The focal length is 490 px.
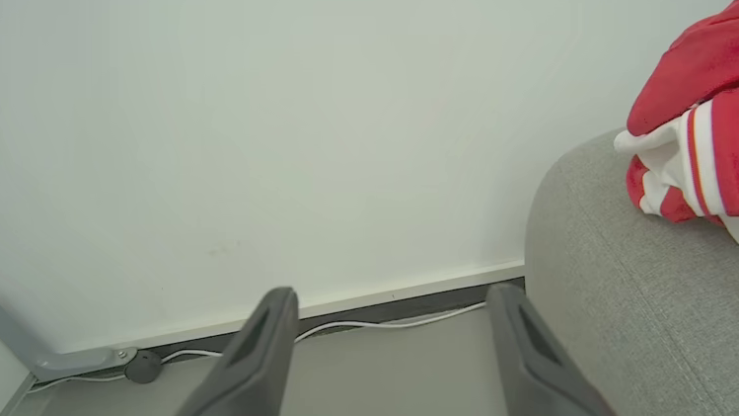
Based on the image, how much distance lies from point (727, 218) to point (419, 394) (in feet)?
1.494

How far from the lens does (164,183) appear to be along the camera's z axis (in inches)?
26.65

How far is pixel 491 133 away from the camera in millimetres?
634

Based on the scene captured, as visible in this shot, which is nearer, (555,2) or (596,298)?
(596,298)

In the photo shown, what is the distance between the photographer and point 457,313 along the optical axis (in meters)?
0.744

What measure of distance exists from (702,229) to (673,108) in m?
0.078

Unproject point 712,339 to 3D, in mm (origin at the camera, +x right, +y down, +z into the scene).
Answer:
(179, 68, 244)

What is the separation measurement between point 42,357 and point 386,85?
71.9 cm

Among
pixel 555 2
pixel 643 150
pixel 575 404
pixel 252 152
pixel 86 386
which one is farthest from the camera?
pixel 86 386

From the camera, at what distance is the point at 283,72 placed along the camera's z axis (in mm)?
604

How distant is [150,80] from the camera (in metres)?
0.611

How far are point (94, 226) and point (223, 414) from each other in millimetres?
736

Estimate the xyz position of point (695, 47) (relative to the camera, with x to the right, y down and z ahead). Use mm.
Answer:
(183, -90, 279)

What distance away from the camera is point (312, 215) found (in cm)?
69.8

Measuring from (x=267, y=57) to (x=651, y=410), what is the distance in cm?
52.3

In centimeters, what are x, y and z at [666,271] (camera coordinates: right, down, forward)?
(18.3, 3.9, 29.4)

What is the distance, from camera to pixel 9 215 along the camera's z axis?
27.57 inches

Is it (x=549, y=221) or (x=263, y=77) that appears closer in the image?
(x=549, y=221)

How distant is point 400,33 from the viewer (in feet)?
1.903

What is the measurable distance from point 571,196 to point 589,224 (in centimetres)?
5.0

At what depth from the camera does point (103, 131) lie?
25.33 inches

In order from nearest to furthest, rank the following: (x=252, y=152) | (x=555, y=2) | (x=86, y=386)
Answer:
(x=555, y=2), (x=252, y=152), (x=86, y=386)

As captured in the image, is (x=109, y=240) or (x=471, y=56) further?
(x=109, y=240)
